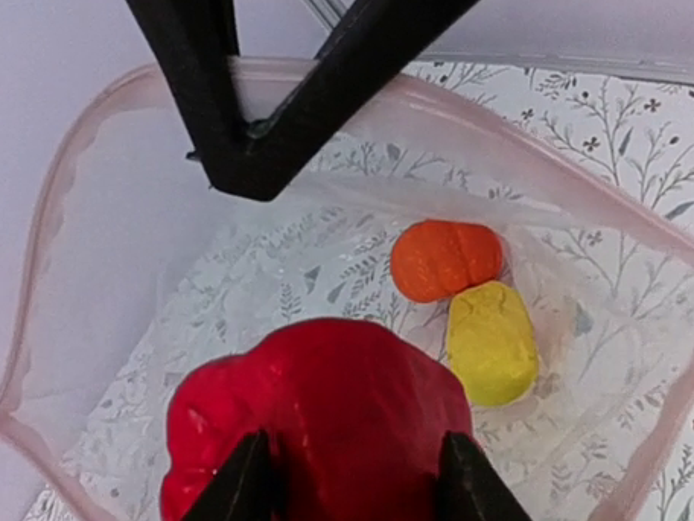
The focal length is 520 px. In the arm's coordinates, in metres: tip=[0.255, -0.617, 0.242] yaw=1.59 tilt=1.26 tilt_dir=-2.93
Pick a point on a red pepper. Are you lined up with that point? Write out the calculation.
Red pepper: pixel (331, 428)
Spot straight below the gripper: (356, 454)
Offset right in the picture ≈ 0.004 m
Offset up in the picture ≈ 0.001 m
Picture right, in the arm's axes = (cos(yaw), sin(yaw)) = (cos(1.59), sin(1.59)) = (-0.019, 1.000)
Picture up, in the arm's axes = (-sin(yaw), cos(yaw)) = (-1.000, -0.019)
Move = offset right × picture right + offset up × picture up = 0.004 × (-0.019, 1.000) + 0.001 × (-1.000, -0.019) = (-0.001, 0.004) m
New position = tip + move = (0.255, -0.617) + (-0.001, 0.004) = (0.254, -0.613) m
Length of the move = √((-0.001)² + 0.004²) = 0.004 m
Lined up (within 0.02 m)? 0.004 < 0.02, so yes
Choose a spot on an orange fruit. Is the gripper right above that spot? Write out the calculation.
Orange fruit: pixel (446, 261)
Spot straight below the gripper: (356, 454)
Offset right in the picture ≈ -0.039 m, after correcting for the viewing angle (in raw pixels, the point is right of the landing spot)
Offset up in the picture ≈ 0.169 m
Picture right, in the arm's axes = (cos(yaw), sin(yaw)) = (cos(1.59), sin(1.59)) = (-0.019, 1.000)
Picture up, in the arm's axes = (-sin(yaw), cos(yaw)) = (-1.000, -0.019)
Move = offset right × picture right + offset up × picture up = -0.039 × (-0.019, 1.000) + 0.169 × (-1.000, -0.019) = (-0.168, -0.042) m
New position = tip + move = (0.255, -0.617) + (-0.168, -0.042) = (0.087, -0.659) m
Length of the move = √((-0.168)² + (-0.042)²) = 0.173 m
Lined up (within 0.02 m)? 0.173 ≥ 0.02, so no
